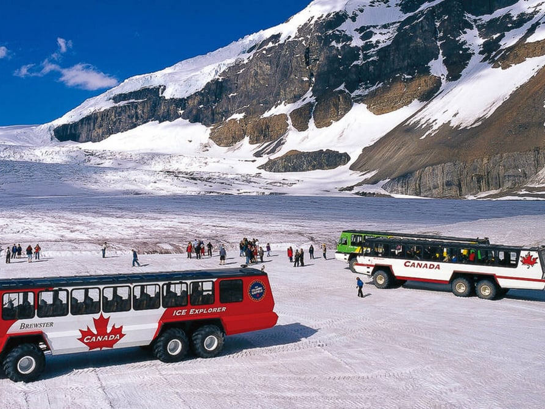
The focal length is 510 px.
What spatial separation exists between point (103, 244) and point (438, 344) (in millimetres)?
36213

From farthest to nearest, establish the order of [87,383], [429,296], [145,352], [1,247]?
[1,247]
[429,296]
[145,352]
[87,383]

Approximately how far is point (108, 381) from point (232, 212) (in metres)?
58.3

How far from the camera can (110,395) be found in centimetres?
1228

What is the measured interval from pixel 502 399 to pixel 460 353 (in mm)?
3698

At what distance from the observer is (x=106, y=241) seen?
1872 inches

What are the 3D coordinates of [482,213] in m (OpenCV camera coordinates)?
(29.58, 1.30, 73.19)

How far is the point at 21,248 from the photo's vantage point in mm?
42470

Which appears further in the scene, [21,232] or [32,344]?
[21,232]

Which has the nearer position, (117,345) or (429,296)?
(117,345)

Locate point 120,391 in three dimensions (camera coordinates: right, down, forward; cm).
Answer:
(-377, 463, 1252)

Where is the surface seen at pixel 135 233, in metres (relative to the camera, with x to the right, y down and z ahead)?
(-14.42, 3.02, 53.29)

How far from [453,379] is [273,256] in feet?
100

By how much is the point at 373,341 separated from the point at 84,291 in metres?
9.57

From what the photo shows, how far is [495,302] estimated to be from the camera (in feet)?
81.5

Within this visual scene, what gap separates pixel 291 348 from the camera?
1658cm

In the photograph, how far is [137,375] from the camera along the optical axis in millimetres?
13726

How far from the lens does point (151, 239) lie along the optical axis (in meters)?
49.7

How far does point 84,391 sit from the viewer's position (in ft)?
41.2

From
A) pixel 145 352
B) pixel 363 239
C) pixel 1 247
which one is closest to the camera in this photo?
pixel 145 352

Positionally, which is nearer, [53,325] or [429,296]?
[53,325]

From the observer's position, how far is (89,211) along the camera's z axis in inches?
2646

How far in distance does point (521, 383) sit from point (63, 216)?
5857 centimetres
